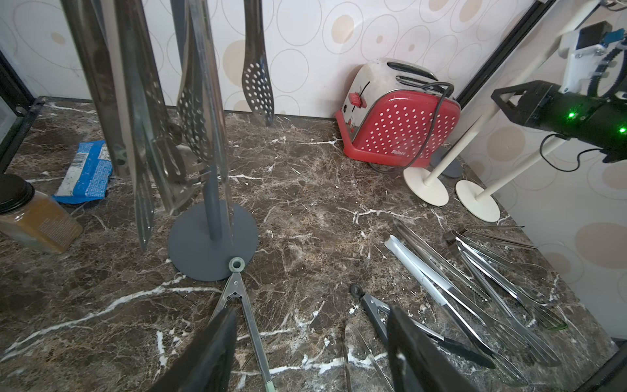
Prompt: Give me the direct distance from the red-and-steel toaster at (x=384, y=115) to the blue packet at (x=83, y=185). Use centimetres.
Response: Just about 56.5cm.

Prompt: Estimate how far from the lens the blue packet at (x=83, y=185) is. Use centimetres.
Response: It's 34.7cm away.

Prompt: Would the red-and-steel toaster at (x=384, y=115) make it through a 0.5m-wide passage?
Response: Yes.

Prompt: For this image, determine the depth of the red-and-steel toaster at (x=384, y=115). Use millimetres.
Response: About 489mm.

